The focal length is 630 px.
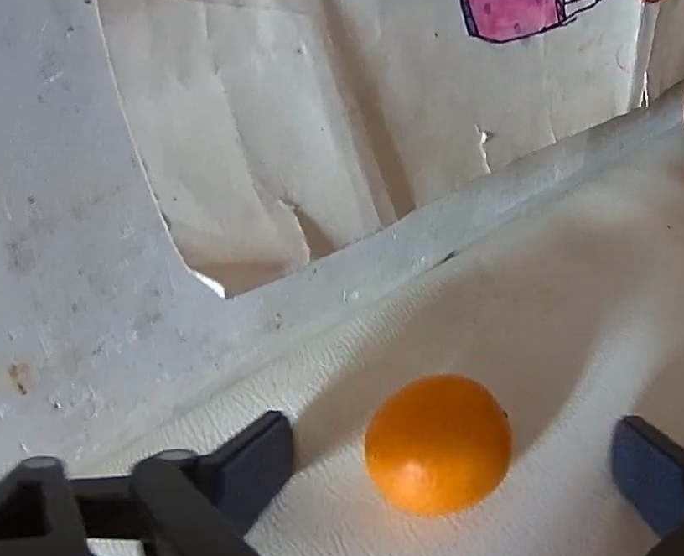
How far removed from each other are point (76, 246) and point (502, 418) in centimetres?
11.0

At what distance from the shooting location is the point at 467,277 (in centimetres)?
20.9

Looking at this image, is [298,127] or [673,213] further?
[673,213]

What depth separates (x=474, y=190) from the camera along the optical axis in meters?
0.209

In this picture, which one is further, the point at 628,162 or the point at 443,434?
the point at 628,162

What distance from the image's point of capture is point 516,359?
181mm

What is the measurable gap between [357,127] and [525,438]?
9.3 cm

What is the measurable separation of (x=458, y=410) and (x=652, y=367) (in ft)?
0.247

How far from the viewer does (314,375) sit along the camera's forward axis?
7.26 inches

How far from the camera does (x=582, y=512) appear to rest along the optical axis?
0.140m

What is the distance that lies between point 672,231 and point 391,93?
13.2 cm

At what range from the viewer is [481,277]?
0.209m

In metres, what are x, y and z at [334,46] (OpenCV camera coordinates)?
(-0.003, -0.057, 0.146)

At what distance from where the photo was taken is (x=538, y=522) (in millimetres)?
140

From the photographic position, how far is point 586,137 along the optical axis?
0.231 metres

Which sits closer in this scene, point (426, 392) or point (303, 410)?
point (426, 392)

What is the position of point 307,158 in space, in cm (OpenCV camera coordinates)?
(-0.9, -2.8, 14.7)
